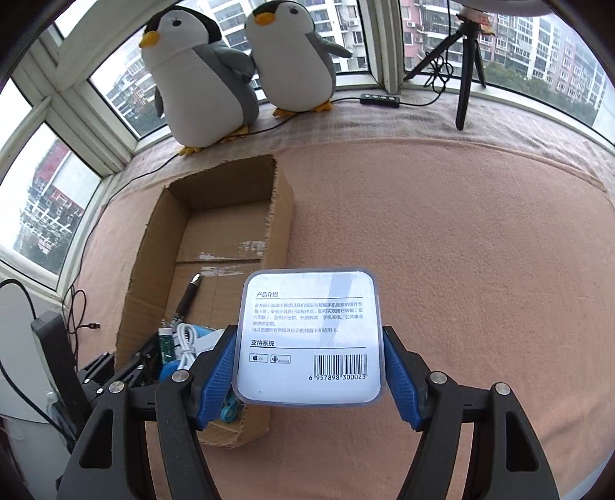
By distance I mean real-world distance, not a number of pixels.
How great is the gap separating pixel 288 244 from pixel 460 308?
7.14 inches

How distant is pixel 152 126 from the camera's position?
1.537 feet

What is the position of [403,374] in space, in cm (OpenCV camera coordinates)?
(3.5, 4.0, 7.7)

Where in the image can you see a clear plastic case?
(309, 339)

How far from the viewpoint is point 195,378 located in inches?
2.80

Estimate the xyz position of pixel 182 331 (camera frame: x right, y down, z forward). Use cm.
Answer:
(-12.2, 6.3, 20.1)

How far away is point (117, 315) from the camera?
28.1 cm

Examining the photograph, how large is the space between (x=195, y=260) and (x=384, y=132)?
312mm

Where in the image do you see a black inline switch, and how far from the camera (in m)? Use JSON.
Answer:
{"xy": [381, 99], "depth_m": 0.318}

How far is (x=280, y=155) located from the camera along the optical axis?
1.024ft

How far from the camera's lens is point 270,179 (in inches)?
9.67

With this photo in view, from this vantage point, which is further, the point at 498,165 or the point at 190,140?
the point at 190,140

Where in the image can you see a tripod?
[465, 57]

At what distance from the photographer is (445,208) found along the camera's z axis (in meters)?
0.23

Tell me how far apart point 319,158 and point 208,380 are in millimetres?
294

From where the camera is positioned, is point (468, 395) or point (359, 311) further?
point (359, 311)

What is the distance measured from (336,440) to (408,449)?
65 millimetres

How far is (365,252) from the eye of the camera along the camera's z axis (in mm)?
229

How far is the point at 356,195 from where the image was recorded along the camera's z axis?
25.7 centimetres

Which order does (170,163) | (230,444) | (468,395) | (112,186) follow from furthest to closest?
1. (112,186)
2. (170,163)
3. (230,444)
4. (468,395)
